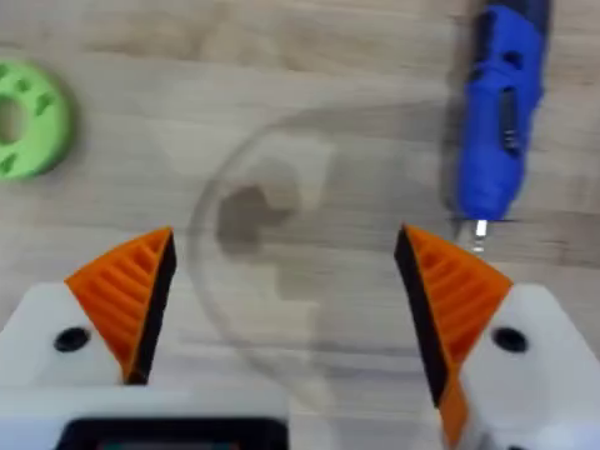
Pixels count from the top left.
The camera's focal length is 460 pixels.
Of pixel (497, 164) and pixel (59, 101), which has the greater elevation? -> pixel (497, 164)
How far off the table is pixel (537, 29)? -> about 3.8 centimeters
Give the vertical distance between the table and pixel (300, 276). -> about 0.0 centimeters
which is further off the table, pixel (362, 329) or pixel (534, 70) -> pixel (534, 70)
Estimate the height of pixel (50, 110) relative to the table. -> about 2.1 centimeters
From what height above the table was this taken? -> about 37.1 centimeters
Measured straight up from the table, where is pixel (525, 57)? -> about 4.1 centimeters
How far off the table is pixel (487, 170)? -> about 4.5 centimeters
